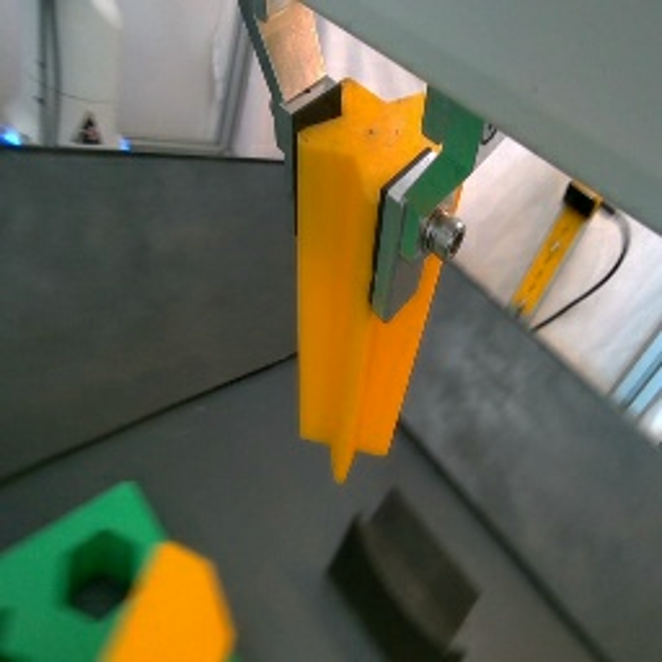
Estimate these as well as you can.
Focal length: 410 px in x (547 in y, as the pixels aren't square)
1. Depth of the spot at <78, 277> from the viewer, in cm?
~38.4 cm.
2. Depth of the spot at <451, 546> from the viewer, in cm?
~48.3 cm.
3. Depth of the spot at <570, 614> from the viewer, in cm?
~47.8 cm.
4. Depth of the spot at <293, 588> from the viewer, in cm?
~38.0 cm.
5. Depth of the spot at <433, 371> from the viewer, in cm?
~59.8 cm.
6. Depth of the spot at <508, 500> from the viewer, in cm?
~52.6 cm.
